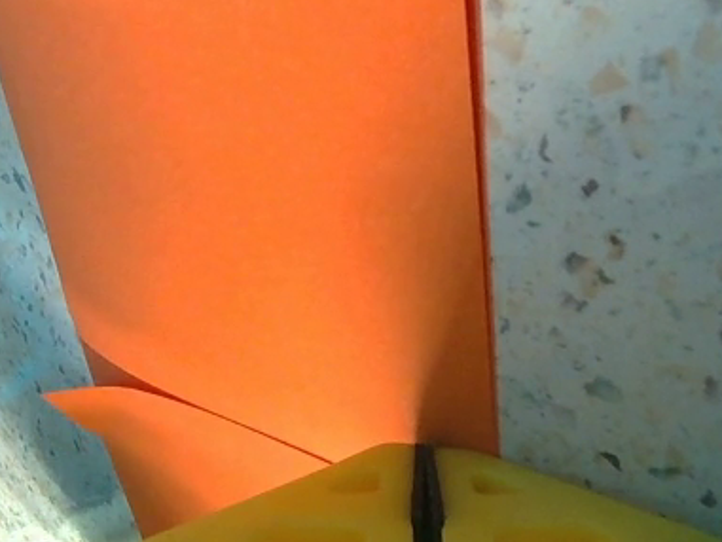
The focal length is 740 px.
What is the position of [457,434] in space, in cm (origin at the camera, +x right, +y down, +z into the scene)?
(1.2, 1.9, 8.9)

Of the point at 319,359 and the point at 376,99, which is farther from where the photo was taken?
the point at 319,359

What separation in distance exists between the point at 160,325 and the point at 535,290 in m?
0.076

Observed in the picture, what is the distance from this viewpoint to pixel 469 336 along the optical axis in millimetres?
82

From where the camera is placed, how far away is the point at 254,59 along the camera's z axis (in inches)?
3.46

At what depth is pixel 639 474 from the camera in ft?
0.243

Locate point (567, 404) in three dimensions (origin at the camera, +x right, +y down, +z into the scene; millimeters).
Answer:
(21, 14, 77)

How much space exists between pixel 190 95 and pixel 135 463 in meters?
0.093

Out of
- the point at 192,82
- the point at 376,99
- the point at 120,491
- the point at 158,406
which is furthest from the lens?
the point at 120,491

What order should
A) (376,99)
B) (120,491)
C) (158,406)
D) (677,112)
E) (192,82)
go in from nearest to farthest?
1. (677,112)
2. (376,99)
3. (192,82)
4. (158,406)
5. (120,491)

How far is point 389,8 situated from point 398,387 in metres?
0.046

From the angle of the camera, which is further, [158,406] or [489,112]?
[158,406]

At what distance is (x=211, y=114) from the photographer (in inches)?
3.85

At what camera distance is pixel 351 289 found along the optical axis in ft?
0.303

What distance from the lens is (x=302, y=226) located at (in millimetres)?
94

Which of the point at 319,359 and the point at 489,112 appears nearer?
the point at 489,112

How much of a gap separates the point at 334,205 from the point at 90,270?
2.76 inches

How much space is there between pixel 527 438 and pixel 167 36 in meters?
0.068

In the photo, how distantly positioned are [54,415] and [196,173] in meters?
0.108

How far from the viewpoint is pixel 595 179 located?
0.211 feet

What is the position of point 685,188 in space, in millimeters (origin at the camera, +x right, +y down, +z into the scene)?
(27, -7, 59)

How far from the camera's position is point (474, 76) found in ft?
0.226

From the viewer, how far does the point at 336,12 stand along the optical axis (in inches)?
3.01
